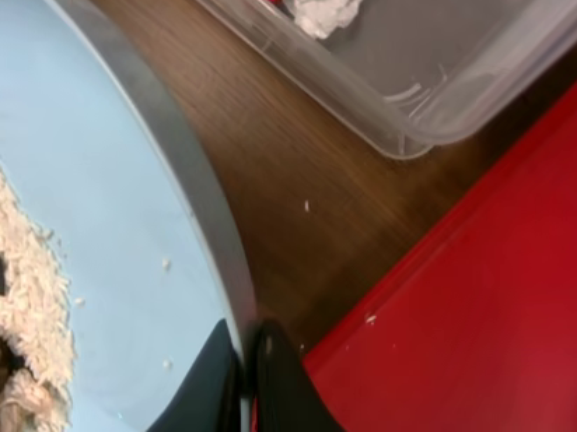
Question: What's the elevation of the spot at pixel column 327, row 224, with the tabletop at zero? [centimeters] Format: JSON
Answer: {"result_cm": 0.0}

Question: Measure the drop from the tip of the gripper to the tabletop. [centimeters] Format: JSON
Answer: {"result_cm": 19.7}

